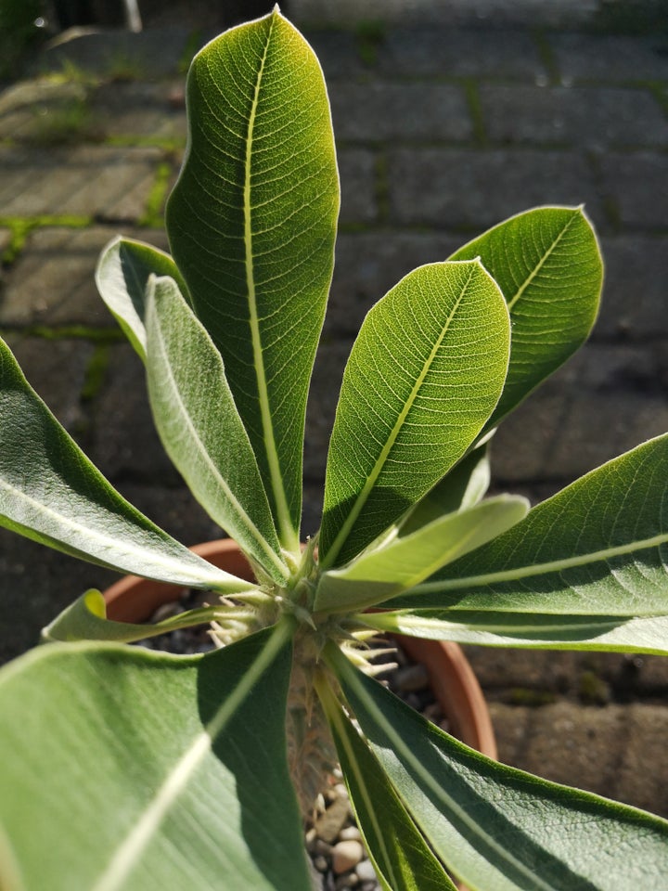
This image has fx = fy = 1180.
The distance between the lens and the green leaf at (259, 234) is 31.5 cm.
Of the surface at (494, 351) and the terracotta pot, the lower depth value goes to the surface at (494, 351).
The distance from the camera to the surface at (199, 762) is 26.5 cm.
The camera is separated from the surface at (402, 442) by 31.6 cm.
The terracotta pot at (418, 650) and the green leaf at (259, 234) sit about 18.2 cm from each other.
